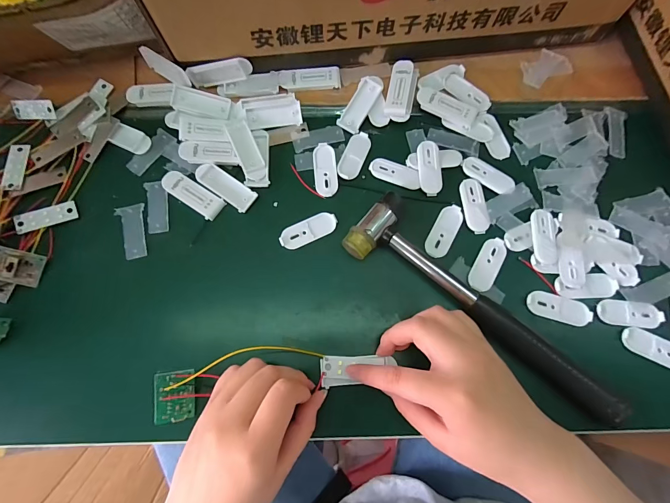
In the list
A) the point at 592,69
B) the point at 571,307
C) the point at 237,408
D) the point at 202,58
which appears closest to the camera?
the point at 237,408

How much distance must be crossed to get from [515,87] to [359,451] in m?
0.892

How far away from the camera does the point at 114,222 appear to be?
0.287 meters

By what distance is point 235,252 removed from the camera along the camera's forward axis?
0.936 feet

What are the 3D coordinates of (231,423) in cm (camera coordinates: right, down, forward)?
(-6.0, 10.0, 19.7)

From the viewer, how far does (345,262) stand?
0.280 metres

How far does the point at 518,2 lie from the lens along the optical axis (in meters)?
0.280

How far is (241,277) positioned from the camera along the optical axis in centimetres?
28.1

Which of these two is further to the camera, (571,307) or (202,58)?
(202,58)

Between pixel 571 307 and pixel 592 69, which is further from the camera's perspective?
pixel 592 69

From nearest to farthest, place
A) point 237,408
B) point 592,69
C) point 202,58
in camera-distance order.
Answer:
point 237,408 < point 202,58 < point 592,69

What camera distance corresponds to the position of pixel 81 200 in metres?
0.294

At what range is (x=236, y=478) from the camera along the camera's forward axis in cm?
18.6

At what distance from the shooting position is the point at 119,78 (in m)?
0.322

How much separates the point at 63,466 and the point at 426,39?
2.814 ft

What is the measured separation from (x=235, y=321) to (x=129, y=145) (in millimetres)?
187

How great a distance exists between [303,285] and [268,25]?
0.212 m

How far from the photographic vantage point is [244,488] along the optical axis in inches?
7.35

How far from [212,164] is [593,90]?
38.2 centimetres

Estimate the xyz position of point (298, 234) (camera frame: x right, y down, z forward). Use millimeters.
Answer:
(-31, -14, 287)

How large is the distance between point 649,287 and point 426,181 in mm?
199

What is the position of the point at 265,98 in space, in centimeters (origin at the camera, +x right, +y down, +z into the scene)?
(-6.5, -14.2, 31.5)
